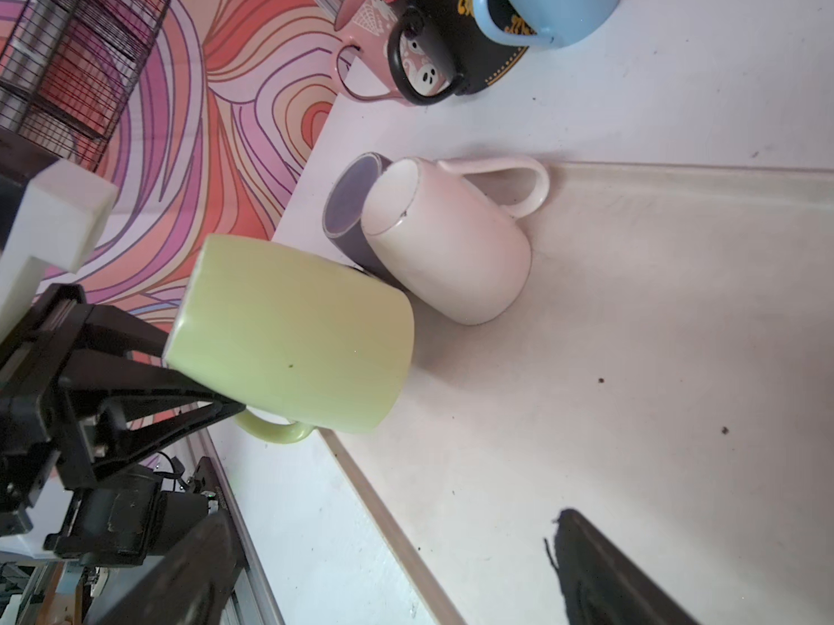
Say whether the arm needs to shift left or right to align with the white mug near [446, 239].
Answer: Right, I think.
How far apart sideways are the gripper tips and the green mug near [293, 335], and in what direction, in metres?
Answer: About 0.039 m to the left.
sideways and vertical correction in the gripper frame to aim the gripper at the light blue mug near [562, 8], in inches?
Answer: Shift 5.4 in to the right and 6.1 in up.
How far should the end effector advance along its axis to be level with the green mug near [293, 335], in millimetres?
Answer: 85 mm along the approach axis.
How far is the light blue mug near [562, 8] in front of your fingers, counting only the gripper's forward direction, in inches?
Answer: That'd be 11.2 in.
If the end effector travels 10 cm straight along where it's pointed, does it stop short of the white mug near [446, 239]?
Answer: Yep
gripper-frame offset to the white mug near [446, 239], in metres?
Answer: The fingertips will meet the white mug near [446, 239] after a gripper-frame move of 0.039 m to the right, 0.026 m up and 0.154 m forward.
